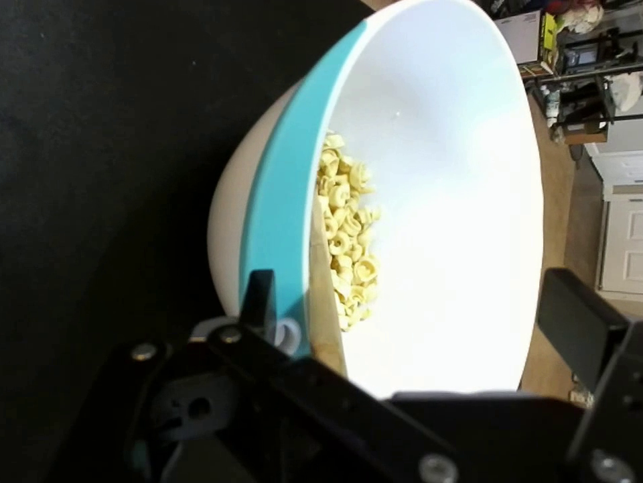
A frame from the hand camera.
(1) distance camera the point at (274, 70)
Give it in inches.
Solution: 14.9 in.
(2) What's the distance to the point at (90, 227) from the camera position? Give it in inches.
Solution: 10.7 in.
(3) Quick one: depth of the point at (618, 88)? Give it in inches.
Solution: 93.1 in.
(4) Which is nearer in depth, the point at (599, 233) or the point at (9, 255)?
Solution: The point at (9, 255).
(5) Say which is nearer to the lens: the point at (621, 382) or the point at (593, 159).
Solution: The point at (621, 382).
